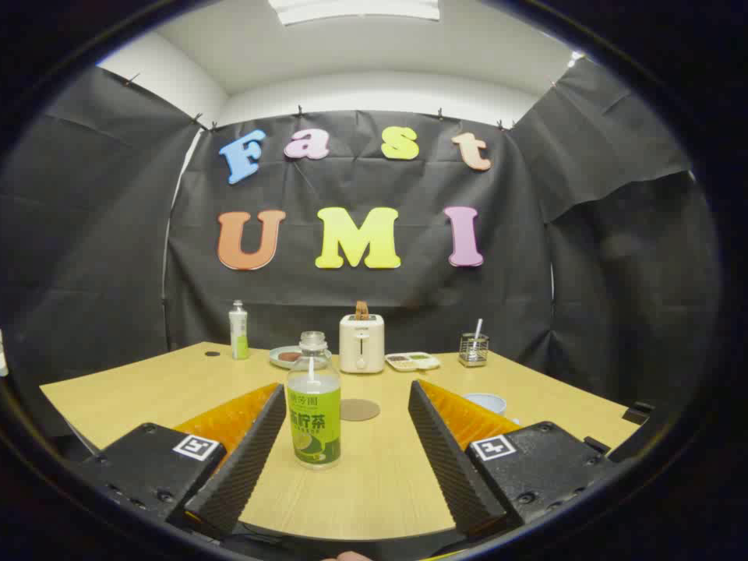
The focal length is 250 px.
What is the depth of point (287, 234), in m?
0.951
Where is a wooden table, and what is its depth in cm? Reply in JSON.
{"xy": [157, 389], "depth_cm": 34.7}
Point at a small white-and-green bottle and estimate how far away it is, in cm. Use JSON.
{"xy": [238, 331], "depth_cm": 69.8}
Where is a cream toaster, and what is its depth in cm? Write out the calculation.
Position in the image: (361, 343)
Edge pixels: (340, 343), (383, 343)
Size in the image = 383 - 340 = 43 px
Real size: about 11.1 cm
Depth = focal length * real size / size in the image = 250 * 11.1 / 43 = 64.5 cm
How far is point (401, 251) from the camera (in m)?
0.947
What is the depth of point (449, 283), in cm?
93.6
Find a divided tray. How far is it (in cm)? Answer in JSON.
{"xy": [413, 361], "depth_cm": 68.7}
